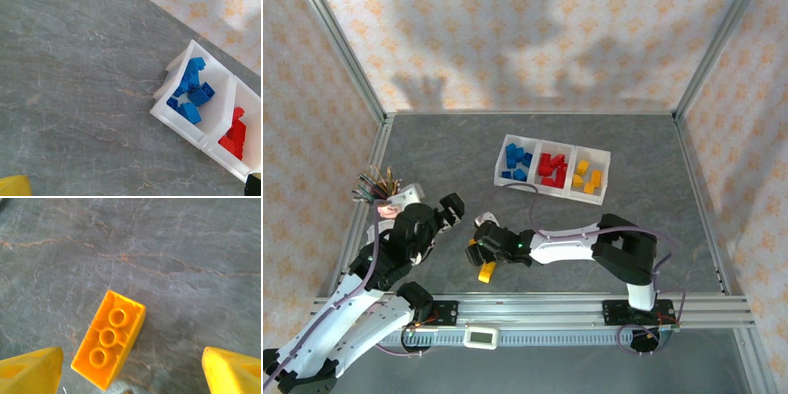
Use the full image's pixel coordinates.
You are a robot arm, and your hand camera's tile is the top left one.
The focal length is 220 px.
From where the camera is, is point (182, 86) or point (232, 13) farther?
point (232, 13)

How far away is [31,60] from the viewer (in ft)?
1.118

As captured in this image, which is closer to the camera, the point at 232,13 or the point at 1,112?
the point at 1,112

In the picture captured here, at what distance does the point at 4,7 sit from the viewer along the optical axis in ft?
1.182

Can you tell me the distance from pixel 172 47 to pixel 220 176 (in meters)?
0.310

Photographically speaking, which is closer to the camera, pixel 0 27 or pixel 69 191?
pixel 69 191

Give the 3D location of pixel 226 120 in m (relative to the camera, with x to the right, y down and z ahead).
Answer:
(0.169, 0.039, 0.382)

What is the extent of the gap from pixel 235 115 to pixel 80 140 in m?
0.346

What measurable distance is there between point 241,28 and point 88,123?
1.772 ft

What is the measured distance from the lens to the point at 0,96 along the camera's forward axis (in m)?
0.295

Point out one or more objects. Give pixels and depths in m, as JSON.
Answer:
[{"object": "tray", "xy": [181, 129], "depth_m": 0.383}]

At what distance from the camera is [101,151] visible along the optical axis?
0.329m

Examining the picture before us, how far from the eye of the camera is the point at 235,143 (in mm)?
452

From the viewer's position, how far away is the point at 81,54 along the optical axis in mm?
394

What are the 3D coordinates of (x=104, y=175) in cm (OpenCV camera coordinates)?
(-3.8, 11.2, 31.5)

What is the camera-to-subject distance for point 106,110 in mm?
367

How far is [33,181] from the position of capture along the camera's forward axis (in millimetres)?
269

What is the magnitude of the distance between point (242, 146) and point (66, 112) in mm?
374
